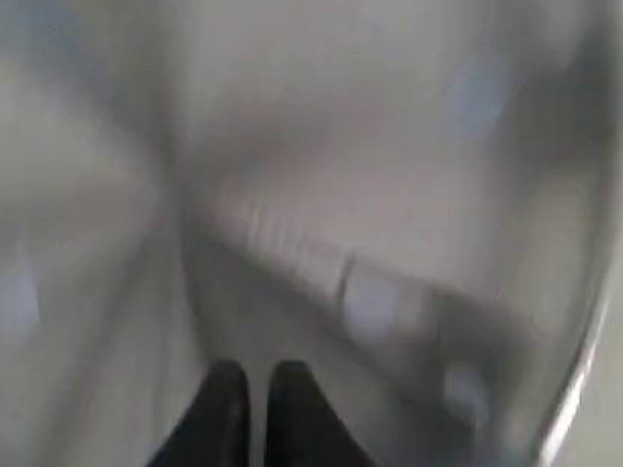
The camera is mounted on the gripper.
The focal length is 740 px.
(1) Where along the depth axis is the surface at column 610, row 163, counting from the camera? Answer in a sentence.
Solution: The camera is 179 mm from the surface at column 610, row 163.
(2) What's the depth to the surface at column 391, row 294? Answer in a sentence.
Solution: The camera is 183 mm from the surface at column 391, row 294.
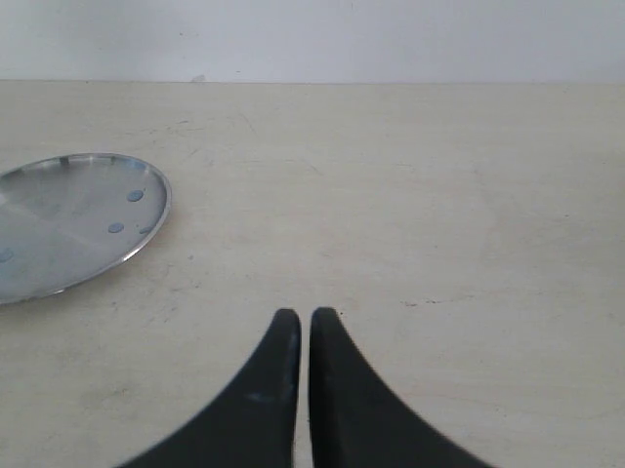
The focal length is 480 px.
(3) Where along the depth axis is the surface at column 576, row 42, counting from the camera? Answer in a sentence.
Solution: The camera is 603 mm from the surface at column 576, row 42.
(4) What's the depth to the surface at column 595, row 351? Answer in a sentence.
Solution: The camera is 309 mm from the surface at column 595, row 351.
